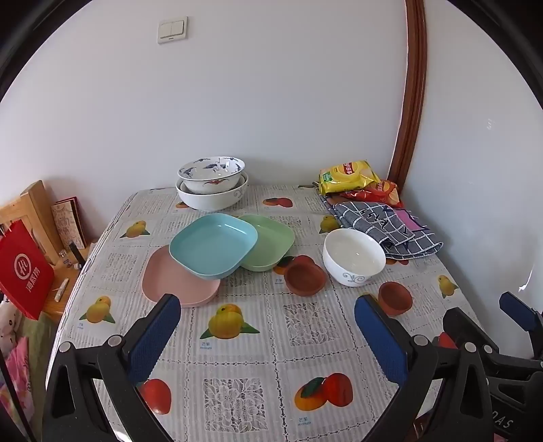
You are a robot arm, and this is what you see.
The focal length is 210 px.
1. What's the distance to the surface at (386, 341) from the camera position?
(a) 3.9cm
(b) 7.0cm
b
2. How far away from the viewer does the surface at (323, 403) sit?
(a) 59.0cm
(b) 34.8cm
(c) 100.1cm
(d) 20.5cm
d
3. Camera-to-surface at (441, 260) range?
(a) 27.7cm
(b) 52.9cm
b
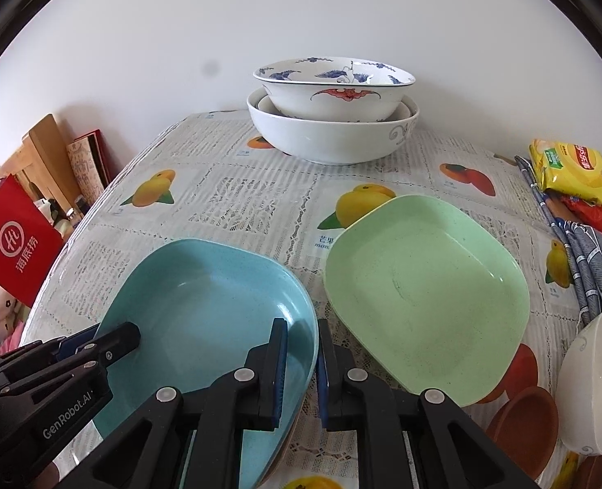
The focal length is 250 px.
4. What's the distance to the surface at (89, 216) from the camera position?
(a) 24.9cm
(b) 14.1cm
a
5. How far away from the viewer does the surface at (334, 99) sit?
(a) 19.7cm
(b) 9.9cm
a
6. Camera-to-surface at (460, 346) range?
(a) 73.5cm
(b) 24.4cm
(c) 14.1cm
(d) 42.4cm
c
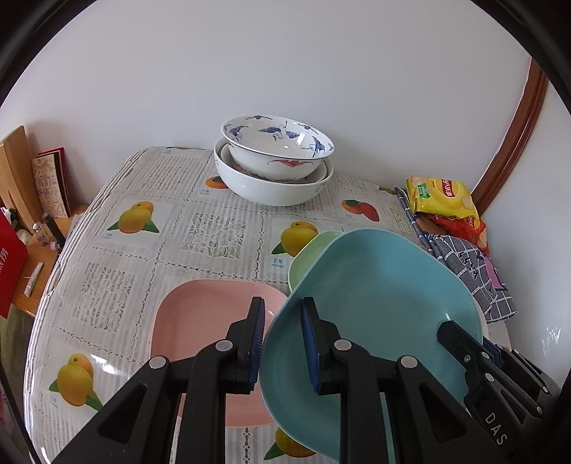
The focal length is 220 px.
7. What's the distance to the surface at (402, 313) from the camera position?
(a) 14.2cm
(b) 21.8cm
a
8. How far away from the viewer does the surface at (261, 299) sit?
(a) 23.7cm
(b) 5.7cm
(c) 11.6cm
c
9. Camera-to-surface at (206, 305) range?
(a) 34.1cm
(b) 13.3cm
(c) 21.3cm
c
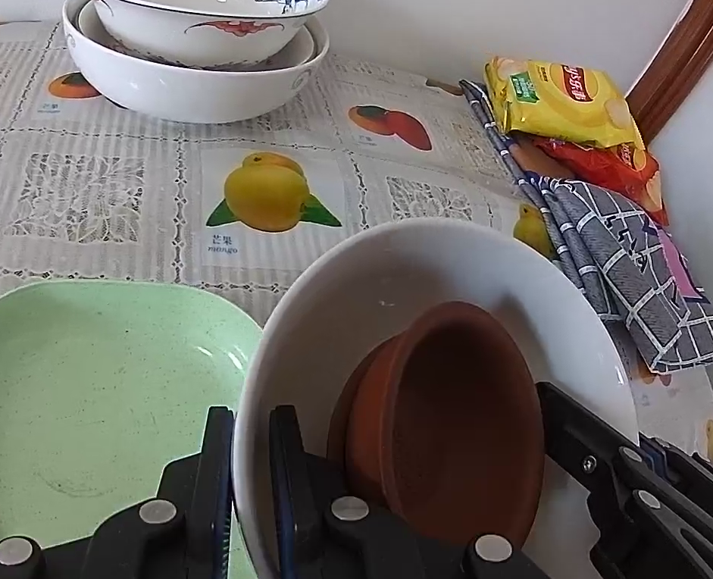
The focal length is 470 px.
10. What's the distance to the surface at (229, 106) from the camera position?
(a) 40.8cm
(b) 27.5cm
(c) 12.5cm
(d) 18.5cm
b
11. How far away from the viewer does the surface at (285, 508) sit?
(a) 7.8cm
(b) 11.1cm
a
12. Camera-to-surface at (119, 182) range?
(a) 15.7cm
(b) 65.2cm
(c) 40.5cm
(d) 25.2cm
d
